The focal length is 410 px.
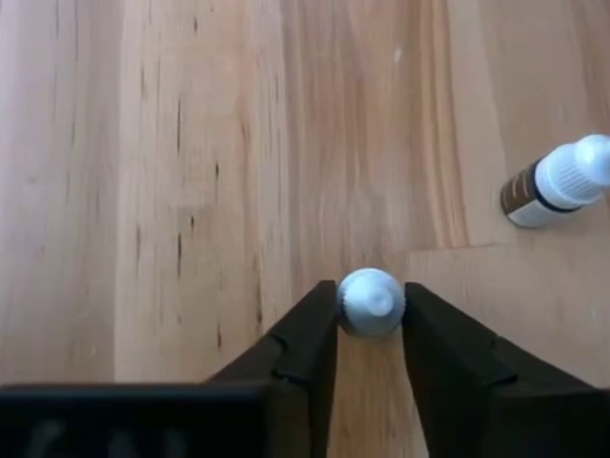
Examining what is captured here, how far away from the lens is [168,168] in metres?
0.143

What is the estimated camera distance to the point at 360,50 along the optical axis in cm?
15.1

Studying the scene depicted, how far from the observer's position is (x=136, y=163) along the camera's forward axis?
0.471 feet

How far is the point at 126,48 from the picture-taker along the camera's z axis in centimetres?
15.3

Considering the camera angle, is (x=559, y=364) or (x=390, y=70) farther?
(x=390, y=70)

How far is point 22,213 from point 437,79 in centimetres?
14.9

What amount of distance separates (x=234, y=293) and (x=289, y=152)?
51 mm

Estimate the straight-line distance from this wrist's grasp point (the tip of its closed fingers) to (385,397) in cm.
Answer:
3.7

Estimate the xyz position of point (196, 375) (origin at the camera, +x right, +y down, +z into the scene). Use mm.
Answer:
(-33, 45, 128)

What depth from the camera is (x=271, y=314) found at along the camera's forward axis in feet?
0.431

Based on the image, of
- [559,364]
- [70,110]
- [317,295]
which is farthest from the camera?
[70,110]

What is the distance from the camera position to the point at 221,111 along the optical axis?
14.7 centimetres

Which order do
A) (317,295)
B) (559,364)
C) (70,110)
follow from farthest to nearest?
(70,110), (559,364), (317,295)

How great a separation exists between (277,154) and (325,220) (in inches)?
1.12

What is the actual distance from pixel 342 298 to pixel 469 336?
0.035 meters

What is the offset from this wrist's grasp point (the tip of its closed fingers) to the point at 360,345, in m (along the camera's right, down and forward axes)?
(-0.002, 0.017, 0.020)

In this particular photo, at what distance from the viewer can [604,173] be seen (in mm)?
96

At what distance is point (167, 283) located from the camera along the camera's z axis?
0.442ft

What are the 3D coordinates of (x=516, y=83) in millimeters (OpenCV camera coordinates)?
(79, -54, 146)

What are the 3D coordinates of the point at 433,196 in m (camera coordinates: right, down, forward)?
(0.044, -0.011, 0.138)

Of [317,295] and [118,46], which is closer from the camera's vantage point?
[317,295]

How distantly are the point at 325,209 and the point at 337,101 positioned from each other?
40 millimetres

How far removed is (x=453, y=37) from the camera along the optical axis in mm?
151

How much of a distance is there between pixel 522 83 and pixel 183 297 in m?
0.142

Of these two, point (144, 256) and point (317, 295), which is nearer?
point (317, 295)

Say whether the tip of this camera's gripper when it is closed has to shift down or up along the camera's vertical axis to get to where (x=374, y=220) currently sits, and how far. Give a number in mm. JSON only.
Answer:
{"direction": "up", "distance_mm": 23}

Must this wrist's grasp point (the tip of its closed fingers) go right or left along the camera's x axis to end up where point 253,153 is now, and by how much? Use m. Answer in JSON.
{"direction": "left", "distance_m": 0.037}
